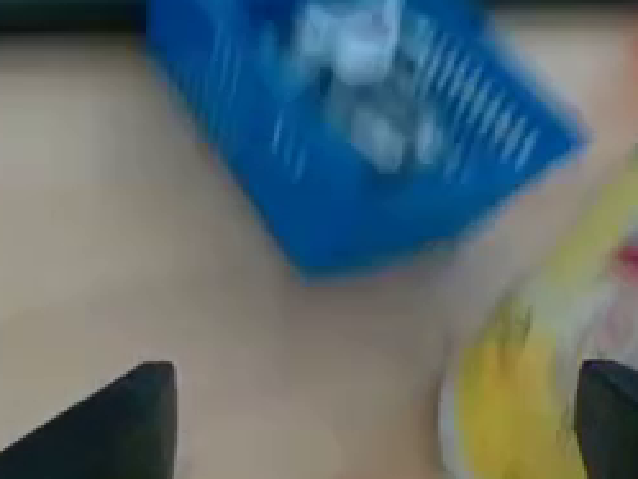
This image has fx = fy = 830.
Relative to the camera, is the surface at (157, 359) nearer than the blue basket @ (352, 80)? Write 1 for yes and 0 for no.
1
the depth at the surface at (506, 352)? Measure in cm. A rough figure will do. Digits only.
23
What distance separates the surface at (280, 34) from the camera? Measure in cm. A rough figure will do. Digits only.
35
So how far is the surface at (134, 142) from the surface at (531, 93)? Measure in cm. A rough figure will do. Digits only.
14
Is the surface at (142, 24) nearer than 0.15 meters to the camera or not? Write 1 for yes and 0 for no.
0
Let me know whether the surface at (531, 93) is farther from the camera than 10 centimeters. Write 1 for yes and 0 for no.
1
